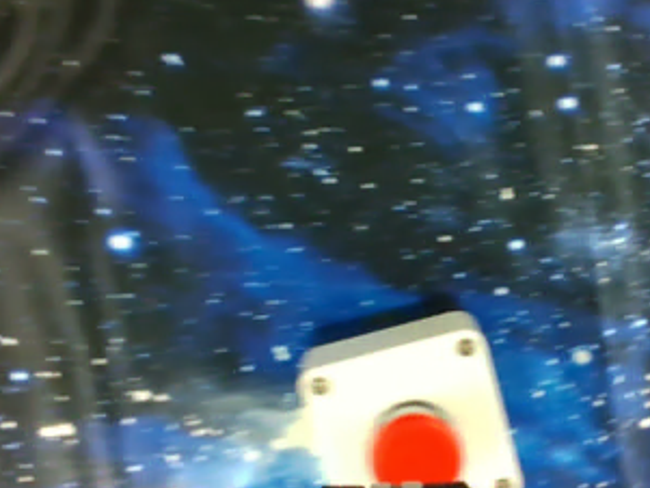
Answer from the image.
Input: What's the distance between pixel column 195, row 266 and pixel column 581, row 329, in m?
Output: 0.17 m
Input: I want to know how far pixel column 251, row 378 is from the camera. I need it in m.
Output: That's 0.44 m.
Input: At what distance from the camera does pixel column 581, row 329 appear, in m?
Output: Approximately 0.43 m.
Input: Is pixel column 450, row 89 at less than 1 m from the camera? Write 1 for yes and 0 for no.
Output: 1
Input: how far away is pixel column 320, row 268 from pixel column 225, row 173
I need it in m.
Output: Roughly 0.06 m.
Input: Pixel column 225, row 173 — depth, in m?
Output: Roughly 0.42 m from the viewpoint.
Input: What's the depth to pixel column 320, row 268, in m?
Output: About 0.43 m.
Input: In this picture, how far from the camera is pixel column 342, row 458, in m?
Output: 0.37 m.
